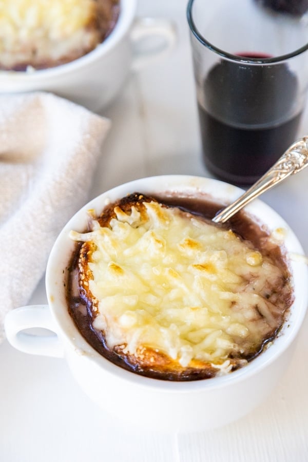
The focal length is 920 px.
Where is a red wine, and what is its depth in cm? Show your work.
Position in the image: (247, 117)
Endpoints: (231, 181), (264, 55)
Size in pixels = sqrt((264 - 231)**2 + (181 - 55)**2) = 130 px
Real size ~ 7.2 cm
Distance = focal length * real size / size in pixels = 920 * 7.2 / 130 = 51.0 cm
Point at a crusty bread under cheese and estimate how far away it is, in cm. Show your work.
Position in the image: (176, 288)
Endpoints: (70, 236), (272, 336)
Size in pixels = sqrt((272 - 70)**2 + (336 - 236)**2) = 225 px
Real size ~ 10.4 cm
Distance = focal length * real size / size in pixels = 920 * 10.4 / 225 = 42.5 cm
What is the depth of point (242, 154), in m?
0.520
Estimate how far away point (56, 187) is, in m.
0.509
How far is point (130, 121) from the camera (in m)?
0.583
